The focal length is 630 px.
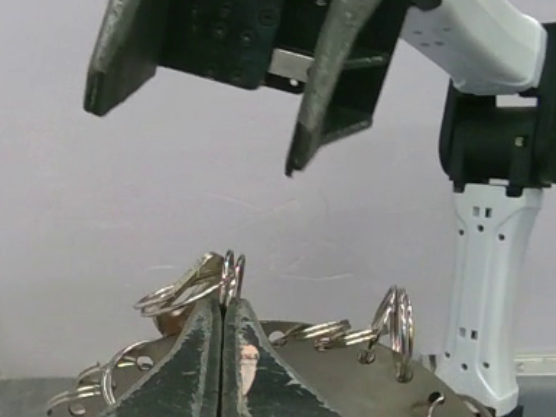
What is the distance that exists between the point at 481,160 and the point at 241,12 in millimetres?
350

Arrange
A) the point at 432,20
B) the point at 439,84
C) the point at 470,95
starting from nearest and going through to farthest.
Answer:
the point at 432,20 → the point at 470,95 → the point at 439,84

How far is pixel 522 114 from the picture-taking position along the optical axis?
1.675 feet

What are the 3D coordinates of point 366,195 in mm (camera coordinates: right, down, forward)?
(116, -17, 845)

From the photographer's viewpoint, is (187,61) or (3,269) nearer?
(187,61)

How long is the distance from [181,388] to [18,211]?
36.66 inches

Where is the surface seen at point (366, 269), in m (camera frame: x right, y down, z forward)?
(0.121, 0.085, 0.877)

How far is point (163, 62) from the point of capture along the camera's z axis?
0.234 m

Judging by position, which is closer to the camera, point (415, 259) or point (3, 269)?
point (415, 259)

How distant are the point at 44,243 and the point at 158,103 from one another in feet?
0.980

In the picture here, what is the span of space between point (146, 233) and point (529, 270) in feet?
1.741

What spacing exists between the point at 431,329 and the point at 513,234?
15.80 inches

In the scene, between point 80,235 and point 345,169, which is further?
point 80,235

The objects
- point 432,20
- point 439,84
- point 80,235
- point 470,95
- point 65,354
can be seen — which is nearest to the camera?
point 432,20

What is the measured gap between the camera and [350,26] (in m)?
0.176

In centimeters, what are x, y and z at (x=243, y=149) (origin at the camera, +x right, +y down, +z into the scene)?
(-4.9, -8.0, 85.4)

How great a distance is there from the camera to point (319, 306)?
2.975ft

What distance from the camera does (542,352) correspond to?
0.867 m

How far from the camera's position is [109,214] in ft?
3.007

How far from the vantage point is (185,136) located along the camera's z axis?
2.823 ft

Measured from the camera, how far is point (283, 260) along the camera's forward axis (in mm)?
893

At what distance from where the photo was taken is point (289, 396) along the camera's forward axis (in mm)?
90

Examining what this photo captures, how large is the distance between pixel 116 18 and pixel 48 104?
77.5 cm
